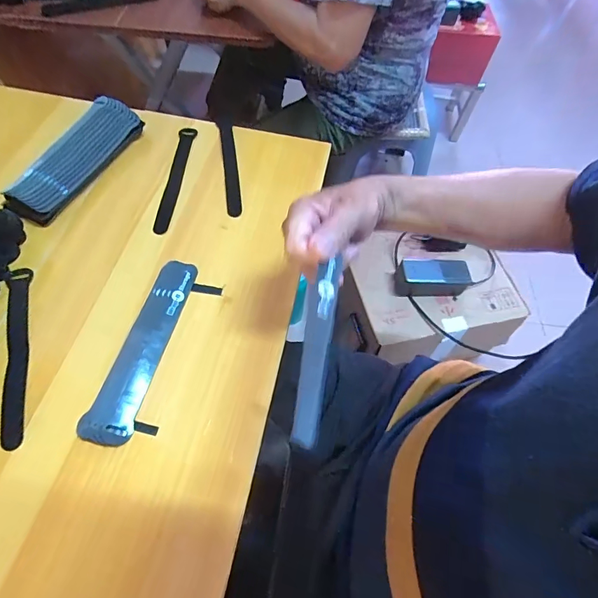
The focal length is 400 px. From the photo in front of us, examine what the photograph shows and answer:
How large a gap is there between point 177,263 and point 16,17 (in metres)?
0.593

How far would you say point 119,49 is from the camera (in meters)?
0.774

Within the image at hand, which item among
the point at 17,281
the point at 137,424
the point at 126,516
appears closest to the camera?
the point at 126,516

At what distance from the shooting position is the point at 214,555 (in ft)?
1.103

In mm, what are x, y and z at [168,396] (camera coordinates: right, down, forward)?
(-129, 96, 397)

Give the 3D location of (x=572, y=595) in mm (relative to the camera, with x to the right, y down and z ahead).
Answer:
(128, 139, 197)

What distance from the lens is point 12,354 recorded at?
403 mm

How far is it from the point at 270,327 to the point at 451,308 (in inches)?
18.26

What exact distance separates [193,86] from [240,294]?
132.3 centimetres

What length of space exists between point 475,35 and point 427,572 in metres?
1.231

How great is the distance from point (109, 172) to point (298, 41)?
1.170 feet

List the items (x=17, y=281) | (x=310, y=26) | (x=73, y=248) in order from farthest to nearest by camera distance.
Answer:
(x=310, y=26) → (x=73, y=248) → (x=17, y=281)

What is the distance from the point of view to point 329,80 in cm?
76.6

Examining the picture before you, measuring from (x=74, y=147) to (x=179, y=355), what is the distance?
32.4 centimetres

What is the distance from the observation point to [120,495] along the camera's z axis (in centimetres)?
34.6

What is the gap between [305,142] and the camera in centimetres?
58.4

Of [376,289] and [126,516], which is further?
[376,289]

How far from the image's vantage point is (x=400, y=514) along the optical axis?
0.319 metres

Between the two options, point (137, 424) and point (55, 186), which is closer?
point (137, 424)

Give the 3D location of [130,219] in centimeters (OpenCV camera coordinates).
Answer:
(-22.5, -10.6, 52.2)

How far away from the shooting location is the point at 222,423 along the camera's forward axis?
39.8 cm

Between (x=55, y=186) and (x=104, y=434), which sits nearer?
(x=104, y=434)

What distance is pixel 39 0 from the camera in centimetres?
68.1
